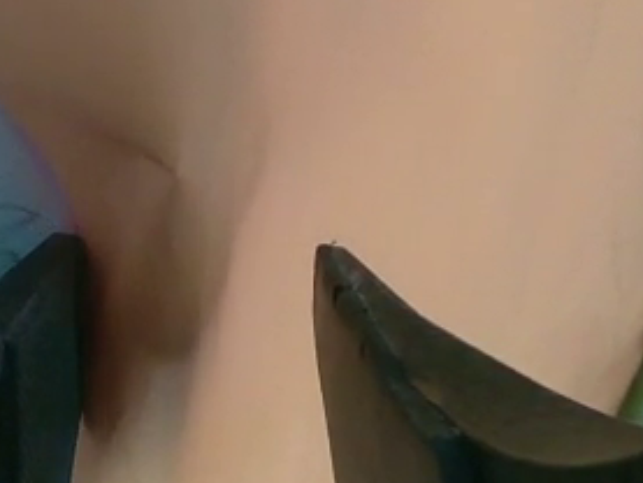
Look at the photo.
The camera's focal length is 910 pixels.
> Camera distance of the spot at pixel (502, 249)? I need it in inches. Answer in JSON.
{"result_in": 9.7}
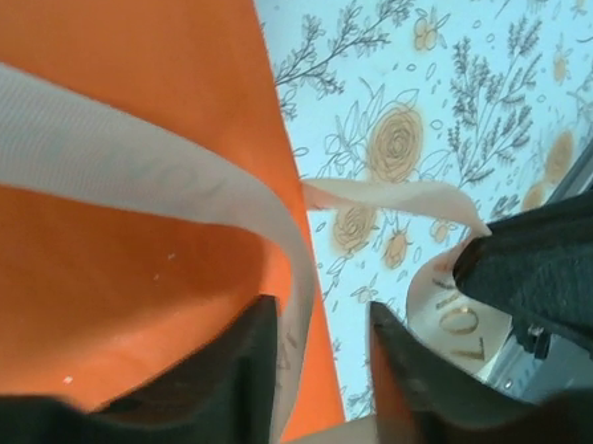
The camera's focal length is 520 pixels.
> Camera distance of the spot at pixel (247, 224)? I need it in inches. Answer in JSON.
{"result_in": 6.3}
